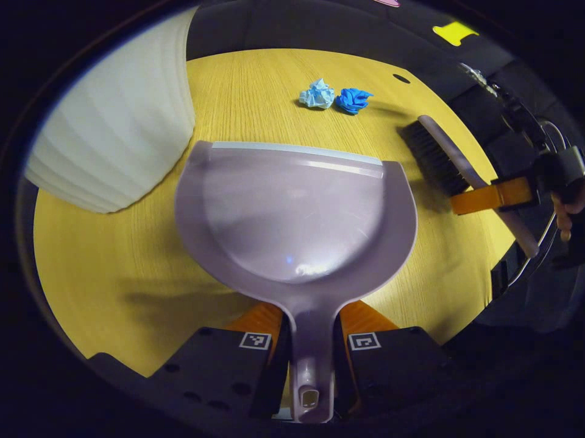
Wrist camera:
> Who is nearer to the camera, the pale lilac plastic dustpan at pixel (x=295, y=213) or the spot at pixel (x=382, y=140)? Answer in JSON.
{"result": "pale lilac plastic dustpan at pixel (x=295, y=213)"}
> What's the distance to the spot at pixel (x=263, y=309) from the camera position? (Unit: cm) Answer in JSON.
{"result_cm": 10.8}
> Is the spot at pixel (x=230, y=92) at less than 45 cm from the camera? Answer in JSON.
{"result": true}
